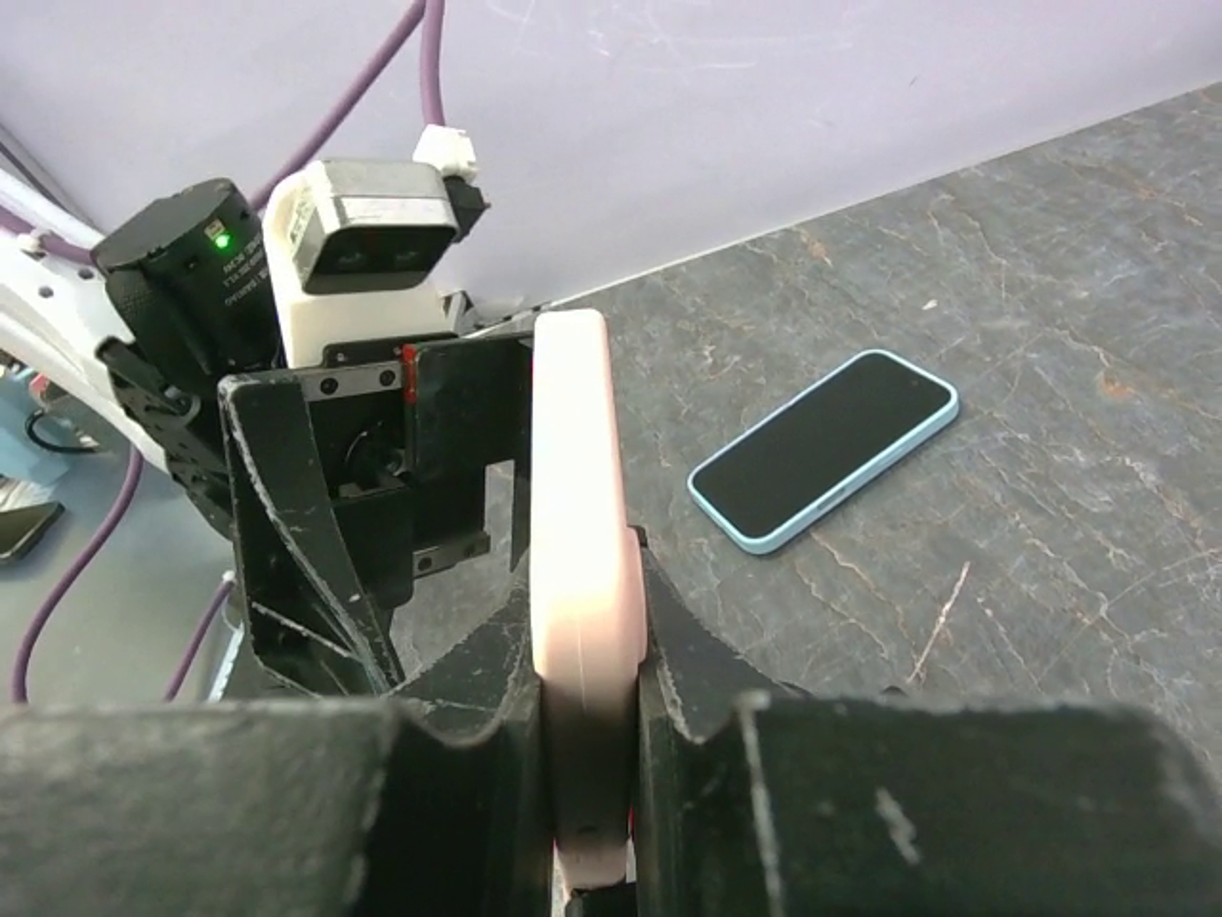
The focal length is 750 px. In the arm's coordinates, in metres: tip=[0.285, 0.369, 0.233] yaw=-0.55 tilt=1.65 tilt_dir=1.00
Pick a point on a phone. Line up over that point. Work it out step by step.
Phone: at (825, 444)
Going straight down, the gripper lands at: (780, 883)
Gap right in the picture ≈ 0.064 m
Gap up in the picture ≈ 0.217 m
Picture right, in the arm's axes = (cos(yaw), sin(yaw)) = (cos(-0.55), sin(-0.55)) = (0.853, -0.523)
Picture up, in the arm's axes = (-sin(yaw), cos(yaw)) = (0.523, 0.853)
Move = gap right * picture right + gap up * picture up = 0.064 * (0.853, -0.523) + 0.217 * (0.523, 0.853) = (0.168, 0.152) m
New position = tip + move = (0.285, 0.369) + (0.168, 0.152) = (0.453, 0.521) m
Distance to move = sqrt(0.168^2 + 0.152^2) = 0.227 m
Already lined up (within 0.02 m)? 0.227 >= 0.02, so no
